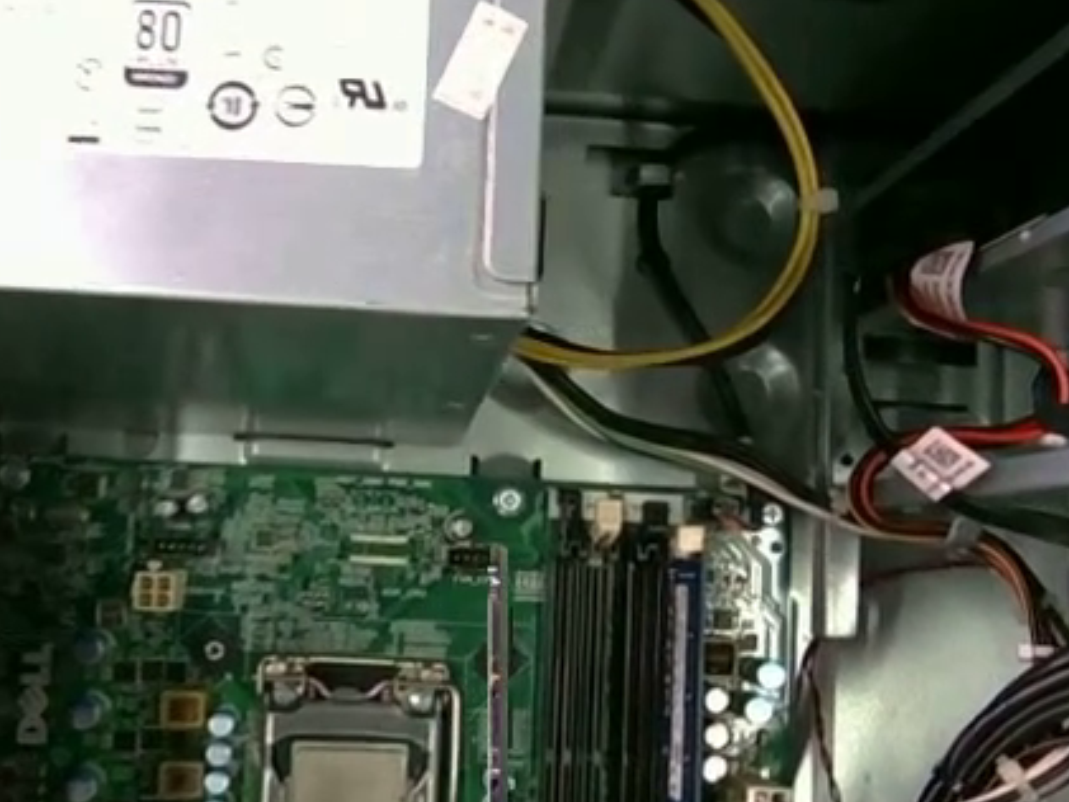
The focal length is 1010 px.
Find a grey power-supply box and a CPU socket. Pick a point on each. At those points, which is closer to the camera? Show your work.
Grey power-supply box: pixel (100, 153), depth ~ 13.1 cm
CPU socket: pixel (359, 762), depth ~ 26.2 cm
Compare the depths: 13.1 < 26.2
Answer: grey power-supply box
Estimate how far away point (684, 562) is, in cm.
25.7
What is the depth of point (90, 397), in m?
0.222
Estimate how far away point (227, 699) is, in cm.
26.6
